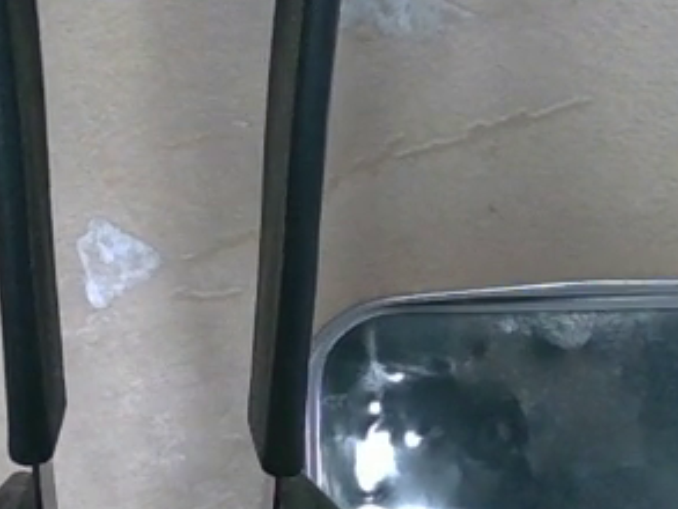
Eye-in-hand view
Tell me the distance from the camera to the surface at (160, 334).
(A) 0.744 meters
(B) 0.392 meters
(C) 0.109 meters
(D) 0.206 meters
(D) 0.206 meters

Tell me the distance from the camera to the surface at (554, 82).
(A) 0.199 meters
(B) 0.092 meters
(A) 0.199 meters

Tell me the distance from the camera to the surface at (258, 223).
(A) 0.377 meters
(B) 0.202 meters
(B) 0.202 meters

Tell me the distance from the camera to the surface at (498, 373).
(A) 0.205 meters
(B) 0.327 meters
(A) 0.205 meters

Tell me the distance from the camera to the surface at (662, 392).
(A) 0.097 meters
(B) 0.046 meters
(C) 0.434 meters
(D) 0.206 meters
(D) 0.206 meters

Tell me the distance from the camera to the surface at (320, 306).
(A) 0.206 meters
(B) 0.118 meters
(A) 0.206 meters

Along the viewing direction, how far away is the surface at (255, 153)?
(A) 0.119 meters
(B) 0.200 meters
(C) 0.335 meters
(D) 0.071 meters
(B) 0.200 meters

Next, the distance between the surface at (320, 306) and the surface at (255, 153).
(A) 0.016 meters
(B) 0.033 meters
(B) 0.033 meters

